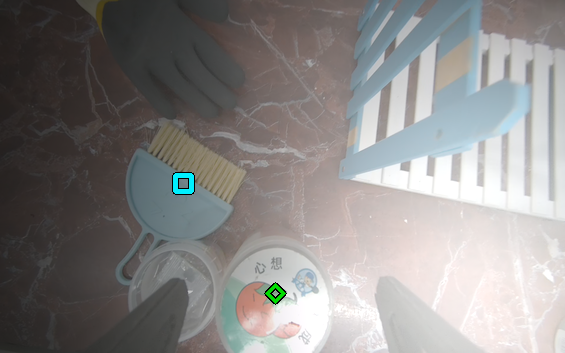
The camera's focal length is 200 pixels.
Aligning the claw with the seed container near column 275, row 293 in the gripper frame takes 0.4 cm left and 4.1 cm down.
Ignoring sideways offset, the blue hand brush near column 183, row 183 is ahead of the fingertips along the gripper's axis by 12.8 cm.
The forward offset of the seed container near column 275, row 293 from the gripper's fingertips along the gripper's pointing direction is 2.5 cm.
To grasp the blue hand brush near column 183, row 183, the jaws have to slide left.
